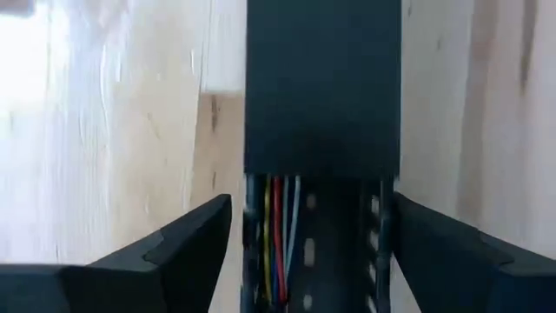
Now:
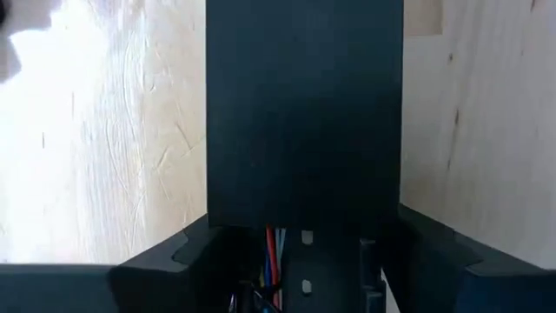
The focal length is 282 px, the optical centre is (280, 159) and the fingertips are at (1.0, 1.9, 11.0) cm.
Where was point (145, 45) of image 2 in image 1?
[124, 43]
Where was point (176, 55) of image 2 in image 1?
[154, 52]
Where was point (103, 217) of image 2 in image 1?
[68, 208]
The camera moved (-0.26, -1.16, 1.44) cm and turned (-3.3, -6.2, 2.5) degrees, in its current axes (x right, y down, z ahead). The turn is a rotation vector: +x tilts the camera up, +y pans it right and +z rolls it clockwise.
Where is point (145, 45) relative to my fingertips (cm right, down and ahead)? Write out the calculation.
In image 1: (124, 43)
Lens distortion: small
Without the rotation = (124, 43) rotated by (3.3, 6.2, -2.5) degrees = (154, 36)
Parallax in x = 154 - 145 = 9 px, too small to triangulate
Estimated depth ≈ 14.0 cm
Right of the camera = (x - centre x) * depth / focal length = (145 - 280) * 14.0 / 282 = -6.7 cm
Down from the camera = (y - centre y) * depth / focal length = (45 - 159) * 14.0 / 282 = -5.7 cm
From the fingertips = (right, down, depth) - fingertips = (-6.7, -5.7, 14.0) - (1.0, 1.9, 11.0) = (-7.7, -7.6, 3.0) cm
Between the fingers? no
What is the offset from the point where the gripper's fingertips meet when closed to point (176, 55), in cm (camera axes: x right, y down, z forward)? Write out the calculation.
In image 1: (154, 52)
Lens distortion: small
Without the rotation = (154, 52) rotated by (3.3, 6.2, -2.5) degrees = (182, 43)
Parallax in y = 43 - 55 = -12 px
Pixels from centre = 43 - 159 = -116 px
Depth = (focal length * move down - pixels from centre * move ahead) / parallax = (282 * (-1.16) - (-116) * 1.44) / (-12) = (-327.12 - (-167.04)) / (-12) = -160.08 / (-12) = 13.3 cm
Right of the camera = (x - centre x) * depth / focal length = (176 - 280) * 13.3 / 282 = -4.9 cm
Down from the camera = (y - centre y) * depth / focal length = (55 - 159) * 13.3 / 282 = -4.9 cm
From the fingertips = (right, down, depth) - fingertips = (-4.9, -4.9, 13.3) - (1.0, 1.9, 11.0) = (-5.9, -6.8, 2.3) cm
Between the fingers? no
